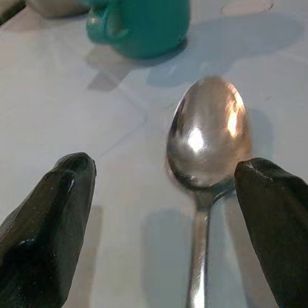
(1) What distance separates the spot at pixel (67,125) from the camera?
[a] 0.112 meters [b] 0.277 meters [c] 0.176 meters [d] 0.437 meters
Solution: c
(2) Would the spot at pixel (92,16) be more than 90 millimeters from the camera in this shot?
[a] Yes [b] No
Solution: a
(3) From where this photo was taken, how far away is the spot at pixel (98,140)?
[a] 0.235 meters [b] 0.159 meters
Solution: b
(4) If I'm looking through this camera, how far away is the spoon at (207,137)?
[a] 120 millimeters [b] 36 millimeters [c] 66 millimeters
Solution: a
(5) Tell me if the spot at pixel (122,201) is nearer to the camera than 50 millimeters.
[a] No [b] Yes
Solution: a
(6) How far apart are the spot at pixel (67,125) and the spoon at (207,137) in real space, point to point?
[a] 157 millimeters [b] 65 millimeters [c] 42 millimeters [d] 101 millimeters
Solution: d
